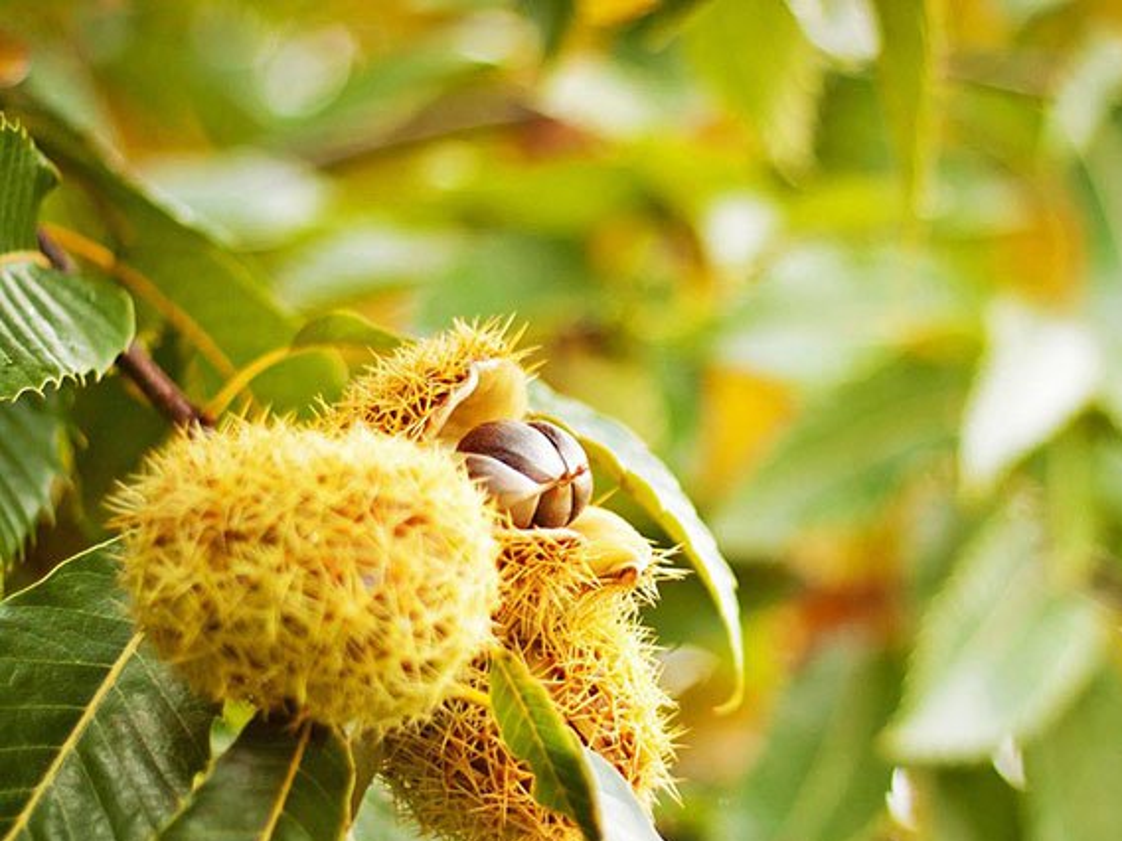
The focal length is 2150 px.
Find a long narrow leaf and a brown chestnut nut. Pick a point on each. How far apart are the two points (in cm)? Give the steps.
Long narrow leaf: pixel (654, 502), depth ~ 36.4 cm
Brown chestnut nut: pixel (530, 470), depth ~ 35.5 cm
Offset in the image plane ~ 2.1 cm
Depth offset = 36.4 - 35.5 = 0.9 cm
Straight-line distance = sqrt(offset in the image plane**2 + depth offset**2) = sqrt(2.1**2 + 0.9**2) = 2.3 cm
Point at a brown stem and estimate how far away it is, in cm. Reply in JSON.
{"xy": [139, 360], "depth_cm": 40.0}
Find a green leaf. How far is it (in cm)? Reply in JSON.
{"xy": [1103, 836], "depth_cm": 68.2}
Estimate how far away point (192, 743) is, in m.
0.35
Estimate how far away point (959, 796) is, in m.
0.70
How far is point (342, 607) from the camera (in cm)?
32.2
